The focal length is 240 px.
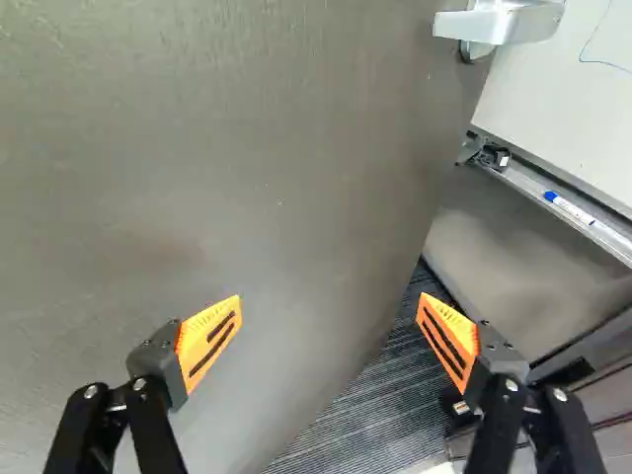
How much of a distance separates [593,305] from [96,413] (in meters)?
1.01

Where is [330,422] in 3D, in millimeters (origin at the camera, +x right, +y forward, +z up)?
(19, 806, -610)

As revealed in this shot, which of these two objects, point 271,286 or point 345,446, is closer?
point 271,286

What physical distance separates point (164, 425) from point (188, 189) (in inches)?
4.90

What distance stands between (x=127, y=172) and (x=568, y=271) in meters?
1.00

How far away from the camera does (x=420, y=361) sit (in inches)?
36.62

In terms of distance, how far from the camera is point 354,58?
0.17 metres

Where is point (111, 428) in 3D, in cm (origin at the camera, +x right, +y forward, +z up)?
(-9.3, 9.9, -8.0)

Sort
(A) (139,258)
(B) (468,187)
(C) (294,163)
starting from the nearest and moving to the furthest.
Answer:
(A) (139,258), (C) (294,163), (B) (468,187)

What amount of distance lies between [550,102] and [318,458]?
1.19m

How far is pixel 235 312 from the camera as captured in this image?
180mm

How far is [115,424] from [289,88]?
0.20 metres

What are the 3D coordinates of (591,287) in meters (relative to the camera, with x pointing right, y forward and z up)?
(0.742, 0.636, -0.119)

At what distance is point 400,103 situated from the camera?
0.23 meters

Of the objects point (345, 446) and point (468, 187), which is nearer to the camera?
point (345, 446)

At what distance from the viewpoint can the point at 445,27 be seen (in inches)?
7.37

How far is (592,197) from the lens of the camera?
0.51 meters

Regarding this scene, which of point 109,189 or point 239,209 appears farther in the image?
point 239,209

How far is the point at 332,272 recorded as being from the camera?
33.4 centimetres

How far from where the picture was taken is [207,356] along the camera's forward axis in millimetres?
142

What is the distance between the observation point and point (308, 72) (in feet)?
0.52

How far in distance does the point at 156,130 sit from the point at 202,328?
112mm

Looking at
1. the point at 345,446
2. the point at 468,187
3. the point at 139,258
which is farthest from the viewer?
the point at 468,187
